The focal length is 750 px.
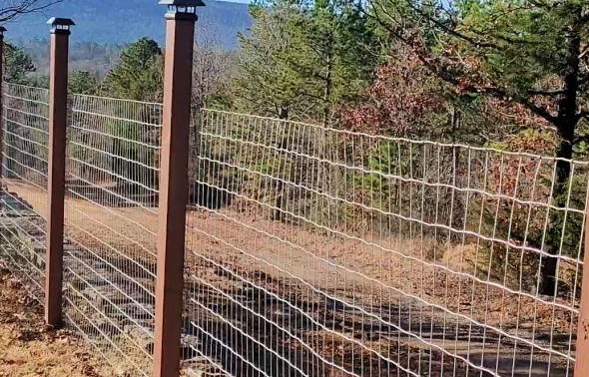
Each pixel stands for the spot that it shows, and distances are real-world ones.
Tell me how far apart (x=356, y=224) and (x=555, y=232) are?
5.28 m

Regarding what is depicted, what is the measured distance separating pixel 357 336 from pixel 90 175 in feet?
11.3

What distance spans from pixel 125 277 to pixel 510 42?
7.00m

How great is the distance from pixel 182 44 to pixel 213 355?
2016 mm

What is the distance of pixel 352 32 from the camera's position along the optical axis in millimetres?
25281

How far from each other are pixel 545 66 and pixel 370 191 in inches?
317

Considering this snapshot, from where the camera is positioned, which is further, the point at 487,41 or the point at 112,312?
the point at 487,41

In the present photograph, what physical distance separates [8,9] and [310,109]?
49.2 ft

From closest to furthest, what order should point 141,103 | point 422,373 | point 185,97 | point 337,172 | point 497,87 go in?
point 337,172
point 185,97
point 141,103
point 422,373
point 497,87

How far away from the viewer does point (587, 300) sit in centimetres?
133

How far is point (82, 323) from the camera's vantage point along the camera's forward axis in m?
4.65

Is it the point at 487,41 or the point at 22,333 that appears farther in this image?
the point at 487,41

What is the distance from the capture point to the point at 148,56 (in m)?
34.5

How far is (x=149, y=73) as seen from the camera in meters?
30.7

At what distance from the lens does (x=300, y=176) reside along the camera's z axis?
2609mm

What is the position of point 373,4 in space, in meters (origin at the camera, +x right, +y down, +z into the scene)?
(1.33, -3.09, 12.56)

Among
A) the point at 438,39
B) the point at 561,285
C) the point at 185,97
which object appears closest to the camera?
the point at 185,97

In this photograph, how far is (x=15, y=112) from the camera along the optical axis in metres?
5.77

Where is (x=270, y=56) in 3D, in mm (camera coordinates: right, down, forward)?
(-933, -5036, 28494)

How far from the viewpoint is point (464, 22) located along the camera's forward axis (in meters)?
14.1

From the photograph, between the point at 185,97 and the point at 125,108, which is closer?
the point at 185,97

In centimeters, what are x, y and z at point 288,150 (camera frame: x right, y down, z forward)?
(-2, -14, 263)

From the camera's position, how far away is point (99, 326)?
444cm
